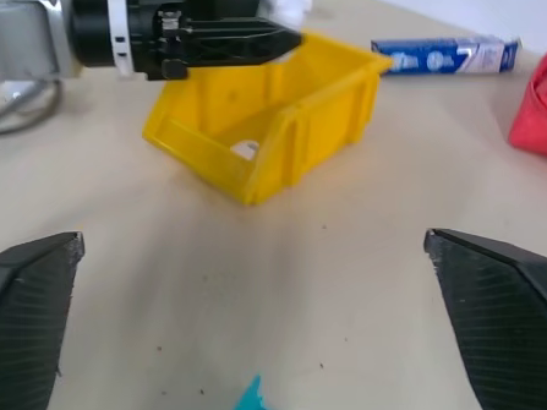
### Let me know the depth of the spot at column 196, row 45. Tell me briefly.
11.0in or so.

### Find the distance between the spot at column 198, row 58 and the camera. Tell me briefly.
The depth is 11.2in.

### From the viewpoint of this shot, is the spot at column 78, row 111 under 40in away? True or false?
True

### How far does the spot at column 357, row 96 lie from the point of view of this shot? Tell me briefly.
Roughly 15.8in from the viewpoint.

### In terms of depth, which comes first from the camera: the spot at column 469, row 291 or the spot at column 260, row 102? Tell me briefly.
Going with the spot at column 469, row 291.

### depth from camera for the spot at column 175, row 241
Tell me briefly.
Maybe 13.3in.

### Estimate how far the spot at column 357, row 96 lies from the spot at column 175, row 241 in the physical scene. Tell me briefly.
roughly 7.4in

